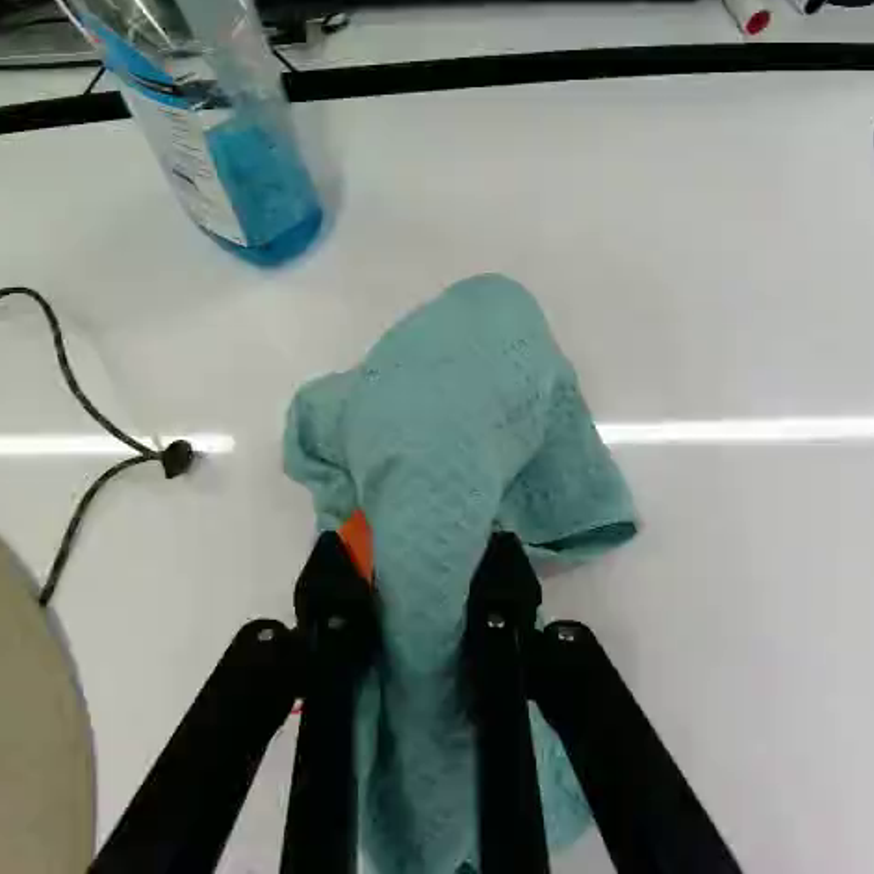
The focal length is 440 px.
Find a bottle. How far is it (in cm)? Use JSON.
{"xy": [186, 52], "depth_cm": 16.9}
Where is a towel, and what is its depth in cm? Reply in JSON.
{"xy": [455, 437], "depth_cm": 12.3}
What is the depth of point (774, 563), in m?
0.194
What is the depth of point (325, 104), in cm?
32.4
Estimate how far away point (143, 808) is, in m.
0.084
